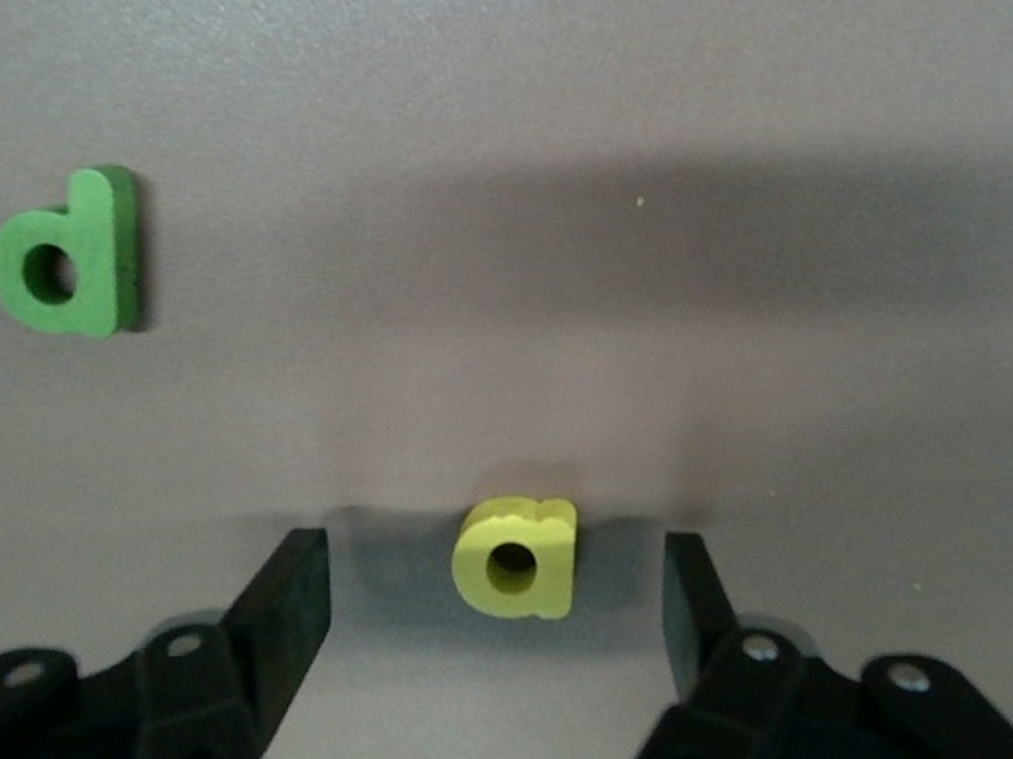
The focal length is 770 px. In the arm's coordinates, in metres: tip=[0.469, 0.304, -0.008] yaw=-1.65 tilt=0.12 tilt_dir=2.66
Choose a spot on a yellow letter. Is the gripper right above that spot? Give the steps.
Yellow letter: at (516, 558)
Where the gripper would land: (501, 566)
Gap right in the picture ~ 0.004 m
Gap up in the picture ~ 0.003 m
Picture right, in the arm's axes = (cos(yaw), sin(yaw)) = (cos(-1.65), sin(-1.65)) = (-0.079, -0.997)
Picture up, in the arm's axes = (-sin(yaw), cos(yaw)) = (0.997, -0.079)
Move = gap right * picture right + gap up * picture up = 0.004 * (-0.079, -0.997) + 0.003 * (0.997, -0.079) = (0.003, -0.004) m
New position = tip + move = (0.469, 0.304) + (0.003, -0.004) = (0.472, 0.300) m
Distance to move = sqrt(0.003**2 + (-0.004)**2) = 0.005 m
Lined up (within 0.02 m)? 0.005 < 0.02, so yes
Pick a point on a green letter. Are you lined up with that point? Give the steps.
Green letter: at (66, 250)
Where the gripper would land: (501, 566)
Gap right in the picture ~ -0.078 m
Gap up in the picture ~ 0.071 m
Picture right, in the arm's axes = (cos(yaw), sin(yaw)) = (cos(-1.65), sin(-1.65)) = (-0.079, -0.997)
Picture up, in the arm's axes = (-sin(yaw), cos(yaw)) = (0.997, -0.079)
Move = gap right * picture right + gap up * picture up = -0.078 * (-0.079, -0.997) + 0.071 * (0.997, -0.079) = (0.077, 0.072) m
New position = tip + move = (0.469, 0.304) + (0.077, 0.072) = (0.546, 0.376) m
Distance to move = sqrt(0.077**2 + 0.072**2) = 0.105 m
Lined up (within 0.02 m)? 0.105 >= 0.02, so no
